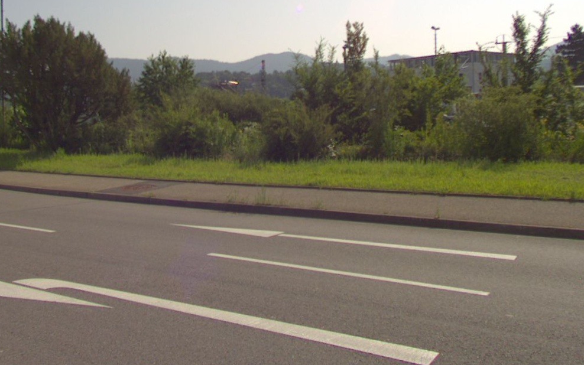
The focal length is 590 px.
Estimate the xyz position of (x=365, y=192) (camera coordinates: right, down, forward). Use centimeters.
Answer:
(139, 18, 1195)

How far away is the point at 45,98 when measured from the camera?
23686 millimetres

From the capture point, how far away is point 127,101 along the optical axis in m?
24.0

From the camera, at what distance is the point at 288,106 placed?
21.1 metres

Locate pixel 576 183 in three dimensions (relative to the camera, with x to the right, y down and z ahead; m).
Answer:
(4.97, -0.02, 11.28)

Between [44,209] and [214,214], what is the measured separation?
3.66 meters

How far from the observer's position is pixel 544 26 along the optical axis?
18.8 metres

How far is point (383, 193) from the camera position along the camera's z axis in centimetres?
1178

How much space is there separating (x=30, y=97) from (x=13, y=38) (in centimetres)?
265

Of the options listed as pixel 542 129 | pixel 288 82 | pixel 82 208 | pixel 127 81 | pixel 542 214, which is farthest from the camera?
pixel 127 81

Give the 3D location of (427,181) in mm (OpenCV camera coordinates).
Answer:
(2644, -55, 12268)

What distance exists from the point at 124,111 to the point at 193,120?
19.9 feet

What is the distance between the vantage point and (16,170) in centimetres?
1903

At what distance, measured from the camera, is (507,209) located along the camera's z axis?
9.67m

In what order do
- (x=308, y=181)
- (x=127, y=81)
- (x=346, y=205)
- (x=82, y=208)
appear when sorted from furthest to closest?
(x=127, y=81)
(x=308, y=181)
(x=82, y=208)
(x=346, y=205)

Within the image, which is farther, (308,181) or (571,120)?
(571,120)

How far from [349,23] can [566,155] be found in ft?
27.4

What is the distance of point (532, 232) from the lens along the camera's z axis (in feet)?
28.3

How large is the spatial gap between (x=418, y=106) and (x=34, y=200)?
12.3 metres

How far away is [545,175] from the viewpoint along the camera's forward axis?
12.6 metres

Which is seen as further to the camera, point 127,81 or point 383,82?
point 127,81

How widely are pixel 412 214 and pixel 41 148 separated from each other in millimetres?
18342
